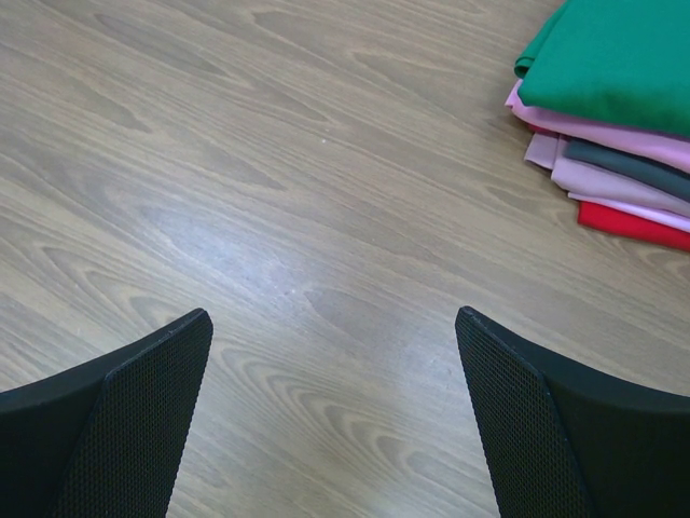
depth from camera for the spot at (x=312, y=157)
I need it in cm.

35.5

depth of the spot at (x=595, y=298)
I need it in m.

0.313

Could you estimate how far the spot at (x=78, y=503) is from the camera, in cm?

7.8

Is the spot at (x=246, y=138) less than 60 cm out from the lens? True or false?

true

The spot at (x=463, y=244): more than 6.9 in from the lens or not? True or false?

true

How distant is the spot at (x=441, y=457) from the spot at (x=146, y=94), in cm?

38.8

